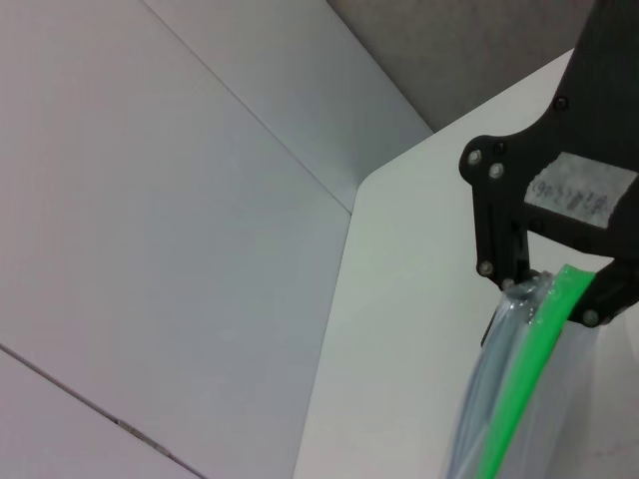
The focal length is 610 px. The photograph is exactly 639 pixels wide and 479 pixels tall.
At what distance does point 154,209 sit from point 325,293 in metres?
0.208

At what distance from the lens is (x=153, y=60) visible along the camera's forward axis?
0.555m

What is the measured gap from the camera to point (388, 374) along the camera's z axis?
494mm

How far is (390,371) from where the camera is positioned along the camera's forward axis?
49.4 cm

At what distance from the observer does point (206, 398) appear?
0.469 meters

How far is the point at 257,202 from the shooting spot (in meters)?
0.593

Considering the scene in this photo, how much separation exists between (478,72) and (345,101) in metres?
0.228

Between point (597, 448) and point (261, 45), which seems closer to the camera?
point (597, 448)

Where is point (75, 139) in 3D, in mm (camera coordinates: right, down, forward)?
(-179, -78, 464)

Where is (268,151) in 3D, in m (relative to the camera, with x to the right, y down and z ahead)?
(-0.047, -0.095, 0.635)

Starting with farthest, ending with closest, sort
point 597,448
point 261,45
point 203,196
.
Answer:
1. point 261,45
2. point 203,196
3. point 597,448

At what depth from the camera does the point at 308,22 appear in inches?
30.84

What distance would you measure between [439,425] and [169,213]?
0.884 feet

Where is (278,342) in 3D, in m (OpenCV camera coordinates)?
(-0.031, 0.091, 0.547)

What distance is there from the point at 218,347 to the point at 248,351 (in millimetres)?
32

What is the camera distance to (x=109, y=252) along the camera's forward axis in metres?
0.451

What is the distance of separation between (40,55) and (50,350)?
228mm

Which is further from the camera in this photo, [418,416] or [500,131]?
[500,131]

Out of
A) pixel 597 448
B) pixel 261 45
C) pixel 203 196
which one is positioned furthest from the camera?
pixel 261 45

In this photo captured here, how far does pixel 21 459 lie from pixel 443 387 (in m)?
0.277

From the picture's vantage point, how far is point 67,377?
1.295ft

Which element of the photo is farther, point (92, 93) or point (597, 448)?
point (92, 93)

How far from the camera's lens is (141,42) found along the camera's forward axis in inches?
21.71
